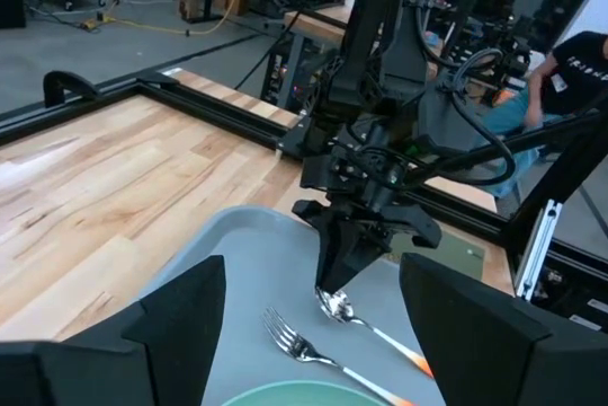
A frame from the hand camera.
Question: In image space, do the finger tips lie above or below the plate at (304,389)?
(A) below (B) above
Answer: (B)

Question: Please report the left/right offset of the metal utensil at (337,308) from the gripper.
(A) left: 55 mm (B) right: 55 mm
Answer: (B)

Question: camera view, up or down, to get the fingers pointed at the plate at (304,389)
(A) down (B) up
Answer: (A)

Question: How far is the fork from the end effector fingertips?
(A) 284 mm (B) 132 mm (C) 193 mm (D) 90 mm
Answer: (A)

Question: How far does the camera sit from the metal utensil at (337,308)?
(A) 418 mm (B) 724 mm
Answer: (A)

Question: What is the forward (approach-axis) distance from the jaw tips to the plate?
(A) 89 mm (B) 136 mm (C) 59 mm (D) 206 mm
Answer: (B)

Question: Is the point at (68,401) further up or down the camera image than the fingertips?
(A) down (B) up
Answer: (A)

